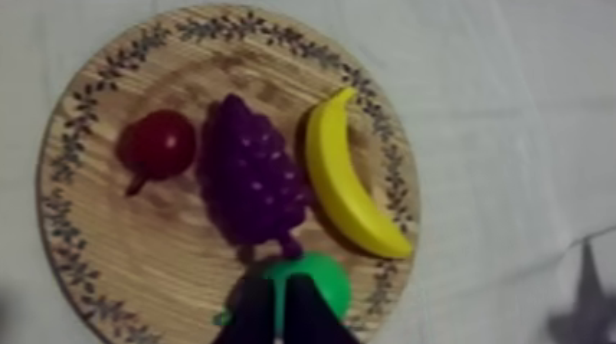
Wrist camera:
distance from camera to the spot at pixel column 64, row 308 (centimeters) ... 36.9
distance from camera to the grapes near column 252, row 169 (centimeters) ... 39.8
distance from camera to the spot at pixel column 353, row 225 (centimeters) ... 44.8
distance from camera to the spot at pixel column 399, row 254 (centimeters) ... 46.3
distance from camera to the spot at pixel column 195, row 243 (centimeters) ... 42.2
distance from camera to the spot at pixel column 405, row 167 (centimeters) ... 51.1
